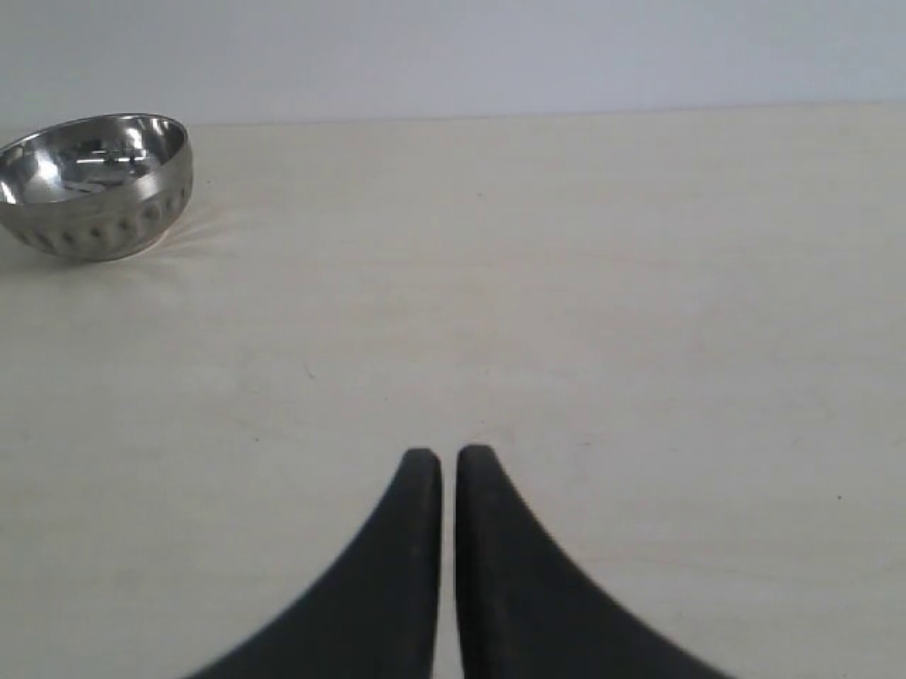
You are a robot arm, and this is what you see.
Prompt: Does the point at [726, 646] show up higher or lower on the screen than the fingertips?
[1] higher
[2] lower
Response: [2]

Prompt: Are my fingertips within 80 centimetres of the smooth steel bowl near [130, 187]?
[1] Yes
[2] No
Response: [1]

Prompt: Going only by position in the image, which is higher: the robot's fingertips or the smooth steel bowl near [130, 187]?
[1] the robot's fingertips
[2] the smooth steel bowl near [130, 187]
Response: [2]

